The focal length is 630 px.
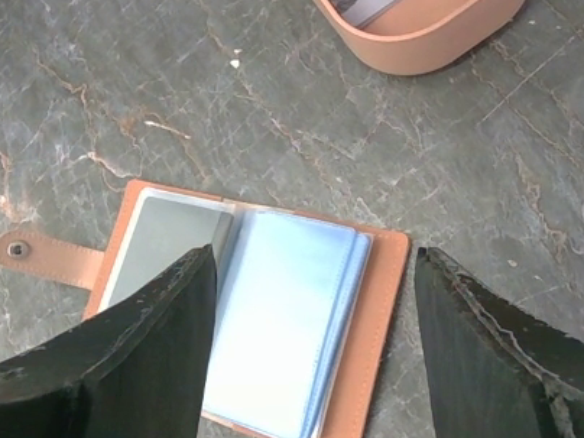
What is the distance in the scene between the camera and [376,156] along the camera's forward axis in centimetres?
30.4

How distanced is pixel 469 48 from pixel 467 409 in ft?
0.759

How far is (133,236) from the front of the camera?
331 millimetres

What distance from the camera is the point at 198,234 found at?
0.317 m

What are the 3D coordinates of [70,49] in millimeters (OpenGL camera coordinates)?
(-142, 108, -401)

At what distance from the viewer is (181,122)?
353mm

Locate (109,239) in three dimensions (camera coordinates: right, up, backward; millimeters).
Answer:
(-100, -11, -349)

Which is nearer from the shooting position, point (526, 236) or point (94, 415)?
point (94, 415)

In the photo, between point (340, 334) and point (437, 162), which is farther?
point (437, 162)

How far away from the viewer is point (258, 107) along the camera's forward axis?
338 mm

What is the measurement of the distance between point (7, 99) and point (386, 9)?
252mm

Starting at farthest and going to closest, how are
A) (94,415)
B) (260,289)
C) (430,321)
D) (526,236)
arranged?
(260,289) > (526,236) > (430,321) > (94,415)

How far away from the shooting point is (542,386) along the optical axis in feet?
0.225

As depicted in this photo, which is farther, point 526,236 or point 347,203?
point 347,203

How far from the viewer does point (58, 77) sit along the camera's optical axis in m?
0.398

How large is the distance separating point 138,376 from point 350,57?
10.47 inches

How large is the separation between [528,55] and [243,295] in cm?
17.7

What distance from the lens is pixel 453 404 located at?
110 mm

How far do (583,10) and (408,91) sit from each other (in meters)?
0.091

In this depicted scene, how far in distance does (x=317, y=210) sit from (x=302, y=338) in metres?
0.065

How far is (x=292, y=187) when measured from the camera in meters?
0.317

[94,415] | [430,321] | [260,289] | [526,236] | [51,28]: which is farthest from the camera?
[51,28]

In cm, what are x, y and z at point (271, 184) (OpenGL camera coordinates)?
(-1.0, 1.8, -32.2)
